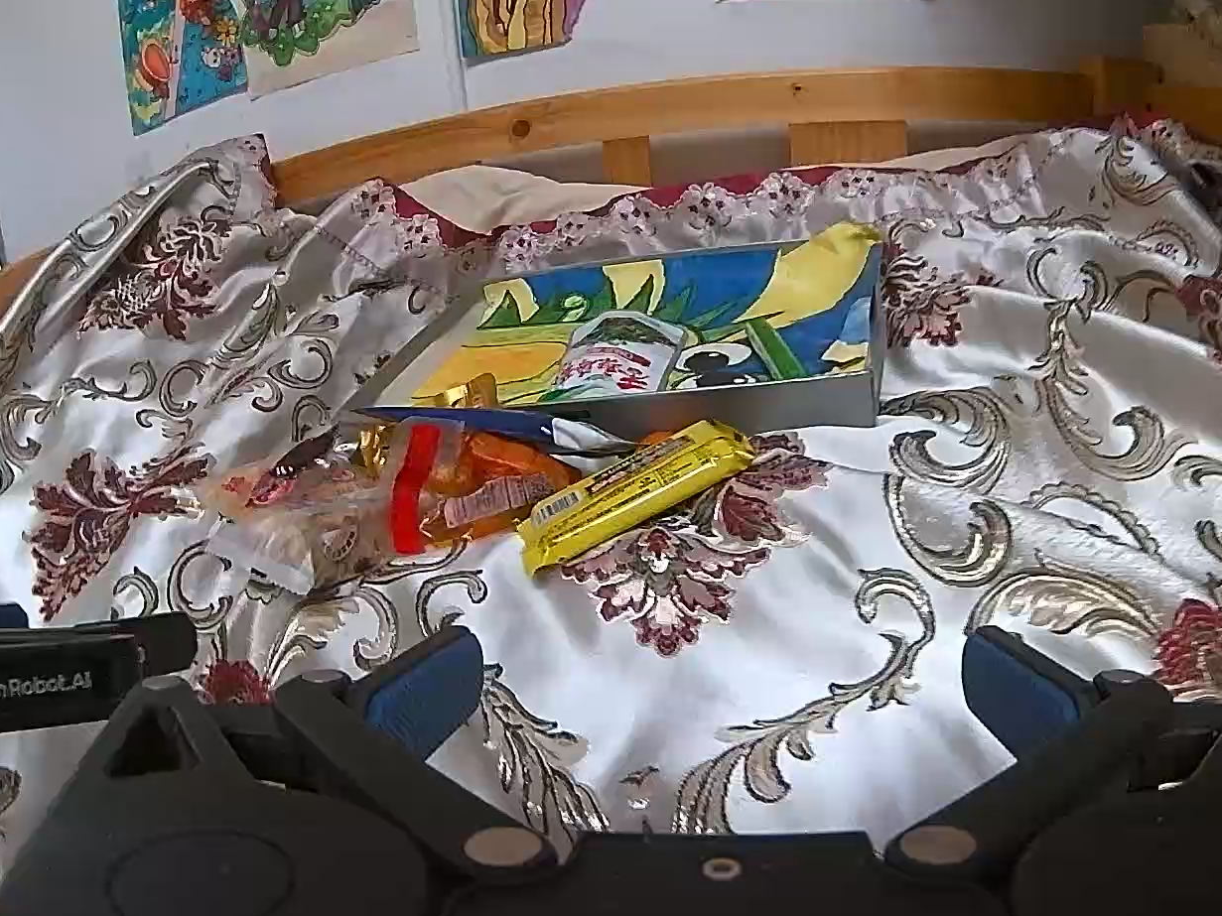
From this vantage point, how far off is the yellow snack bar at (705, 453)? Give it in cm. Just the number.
32.5
